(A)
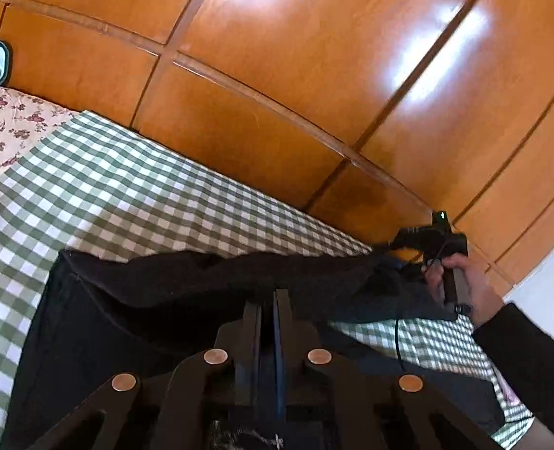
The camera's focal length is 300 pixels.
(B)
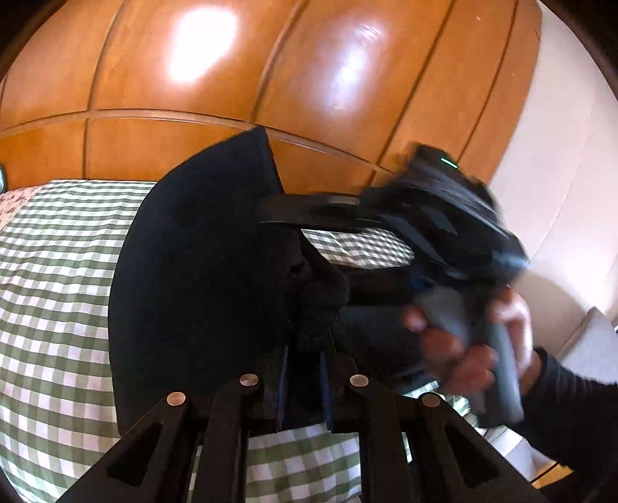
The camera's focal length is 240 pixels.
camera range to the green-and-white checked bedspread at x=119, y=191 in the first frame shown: 35.6 centimetres.
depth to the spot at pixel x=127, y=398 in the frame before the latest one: 5.6 centimetres.
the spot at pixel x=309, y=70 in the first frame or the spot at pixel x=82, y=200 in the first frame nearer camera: The spot at pixel x=82, y=200 in the first frame.
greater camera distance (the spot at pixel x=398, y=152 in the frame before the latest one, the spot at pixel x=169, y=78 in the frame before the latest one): The spot at pixel x=398, y=152 in the frame before the latest one.
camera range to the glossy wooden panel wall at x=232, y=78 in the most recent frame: 35.7 centimetres.
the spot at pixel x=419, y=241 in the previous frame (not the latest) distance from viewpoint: 45.7 centimetres.
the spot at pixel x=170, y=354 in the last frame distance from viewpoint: 12.2 centimetres.
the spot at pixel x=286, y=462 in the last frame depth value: 15.0 centimetres.
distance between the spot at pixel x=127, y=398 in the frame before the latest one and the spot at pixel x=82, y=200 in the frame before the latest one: 33.1 centimetres.
